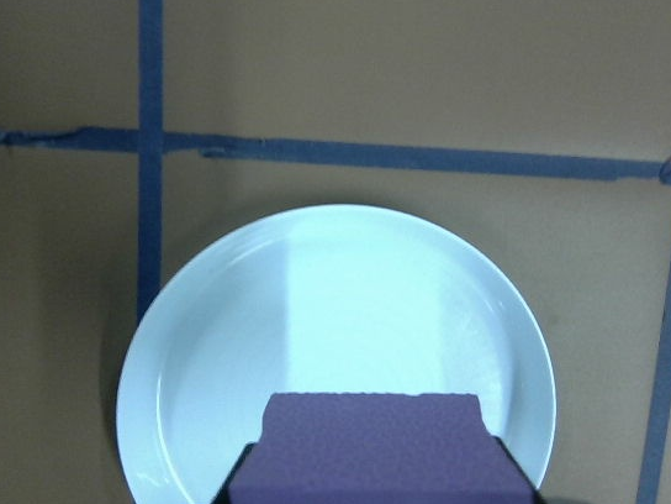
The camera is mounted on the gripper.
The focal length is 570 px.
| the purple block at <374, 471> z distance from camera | 121 millimeters |
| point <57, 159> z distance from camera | 242 millimeters |
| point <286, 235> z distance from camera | 244 millimeters |
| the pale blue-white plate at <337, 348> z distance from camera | 254 millimeters |
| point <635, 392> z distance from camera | 269 millimeters |
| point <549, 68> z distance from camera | 248 millimeters |
